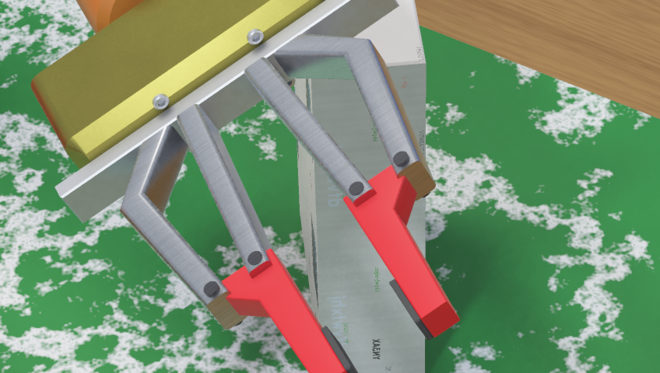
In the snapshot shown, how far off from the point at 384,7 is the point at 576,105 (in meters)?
0.347

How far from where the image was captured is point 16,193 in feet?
3.729

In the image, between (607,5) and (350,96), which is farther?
(607,5)

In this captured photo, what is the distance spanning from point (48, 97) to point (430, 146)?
334mm

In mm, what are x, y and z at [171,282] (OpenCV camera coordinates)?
(-63, 38, 1100)

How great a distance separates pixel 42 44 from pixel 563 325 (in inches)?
10.66

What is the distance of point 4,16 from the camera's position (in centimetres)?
121.2

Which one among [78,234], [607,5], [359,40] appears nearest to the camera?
[359,40]

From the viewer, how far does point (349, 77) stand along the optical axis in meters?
0.821

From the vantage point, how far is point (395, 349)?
3.434 ft

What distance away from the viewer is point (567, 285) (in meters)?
1.095

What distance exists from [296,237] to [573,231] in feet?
0.363

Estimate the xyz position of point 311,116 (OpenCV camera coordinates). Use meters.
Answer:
(-0.005, -0.020, 0.801)

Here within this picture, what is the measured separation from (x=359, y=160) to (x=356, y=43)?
0.540ft

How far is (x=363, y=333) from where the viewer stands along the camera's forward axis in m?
1.038

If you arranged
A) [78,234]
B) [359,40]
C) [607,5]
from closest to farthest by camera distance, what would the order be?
[359,40]
[78,234]
[607,5]

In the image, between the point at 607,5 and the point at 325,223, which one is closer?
the point at 325,223

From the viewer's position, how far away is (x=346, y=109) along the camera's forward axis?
0.954 meters

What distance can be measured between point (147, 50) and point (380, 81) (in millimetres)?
79

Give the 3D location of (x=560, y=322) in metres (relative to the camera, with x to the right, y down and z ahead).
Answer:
(0.090, 0.053, 1.081)

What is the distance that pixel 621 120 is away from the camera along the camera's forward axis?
115.9cm

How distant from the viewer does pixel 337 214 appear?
991 millimetres

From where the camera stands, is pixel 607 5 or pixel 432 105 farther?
pixel 607 5
